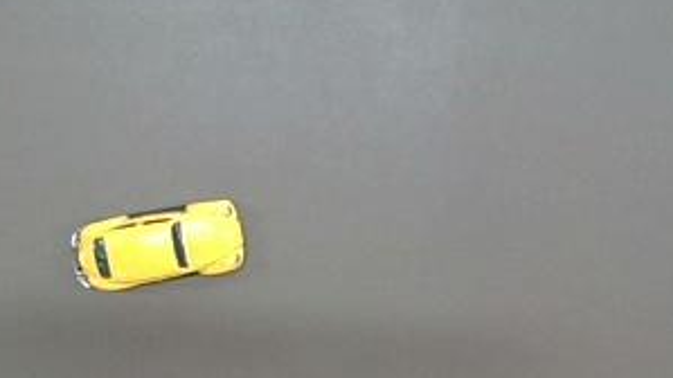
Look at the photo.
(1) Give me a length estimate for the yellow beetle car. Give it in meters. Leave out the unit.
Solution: 0.106
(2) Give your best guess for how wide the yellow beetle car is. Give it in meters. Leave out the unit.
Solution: 0.042
